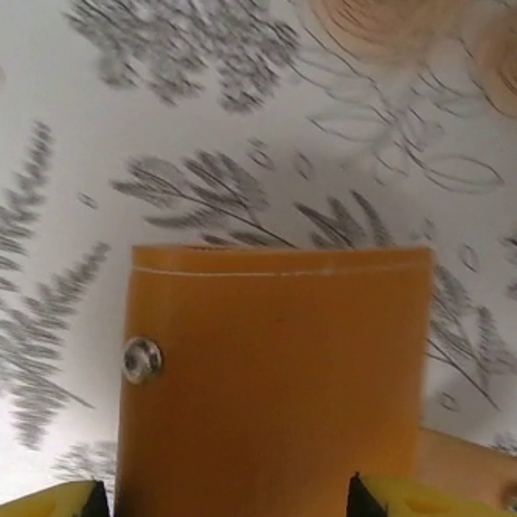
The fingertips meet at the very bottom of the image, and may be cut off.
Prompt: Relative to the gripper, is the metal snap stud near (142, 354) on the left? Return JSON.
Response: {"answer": true}

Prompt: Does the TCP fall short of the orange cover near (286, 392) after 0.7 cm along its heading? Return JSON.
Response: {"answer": true}

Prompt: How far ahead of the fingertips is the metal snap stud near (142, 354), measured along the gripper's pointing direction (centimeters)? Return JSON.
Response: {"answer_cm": 1.3}

